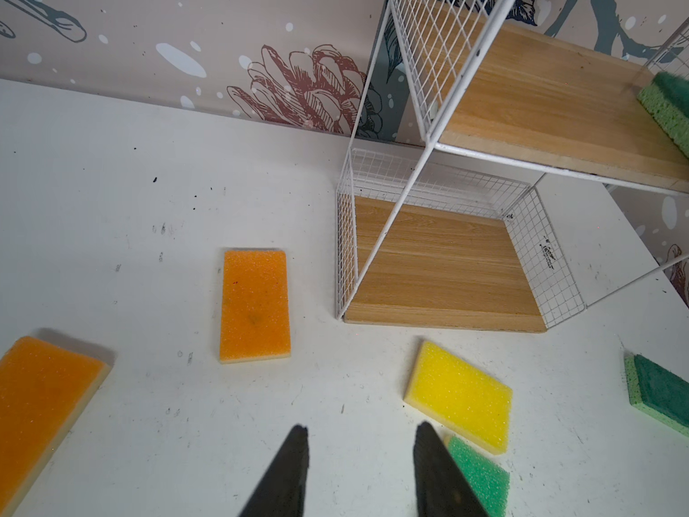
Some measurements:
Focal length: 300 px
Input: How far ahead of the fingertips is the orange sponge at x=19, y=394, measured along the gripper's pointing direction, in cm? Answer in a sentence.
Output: For the fingertips to be even with the orange sponge at x=19, y=394, the arm must advance 11.0 cm.
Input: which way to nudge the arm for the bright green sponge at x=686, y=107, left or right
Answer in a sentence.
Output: From the hand's current position, the bright green sponge at x=686, y=107 is to the right.
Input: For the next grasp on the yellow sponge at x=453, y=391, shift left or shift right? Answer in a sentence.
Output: Compared with the jaws, the yellow sponge at x=453, y=391 is off to the right.
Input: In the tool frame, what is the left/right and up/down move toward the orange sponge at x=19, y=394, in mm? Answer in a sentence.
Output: The sideways and vertical offset from the gripper's axis to the orange sponge at x=19, y=394 is 264 mm left and 104 mm down.
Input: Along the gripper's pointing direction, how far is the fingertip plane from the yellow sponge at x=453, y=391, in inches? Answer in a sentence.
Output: To be level with the yellow sponge at x=453, y=391, the gripper must still advance 7.0 in.
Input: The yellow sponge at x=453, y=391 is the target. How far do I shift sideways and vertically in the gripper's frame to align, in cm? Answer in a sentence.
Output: To line the gripper up with the yellow sponge at x=453, y=391 in its own frame, it should move 10.6 cm right and 18.1 cm down.
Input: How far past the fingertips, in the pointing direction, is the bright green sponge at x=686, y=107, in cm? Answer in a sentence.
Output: Measured along the approach axis, the fingertips are short of the bright green sponge at x=686, y=107 by 19.1 cm.
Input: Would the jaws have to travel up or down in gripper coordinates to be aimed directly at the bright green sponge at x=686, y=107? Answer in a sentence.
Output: To aim directly at the bright green sponge at x=686, y=107, the end effector must shift, in its own frame, up.
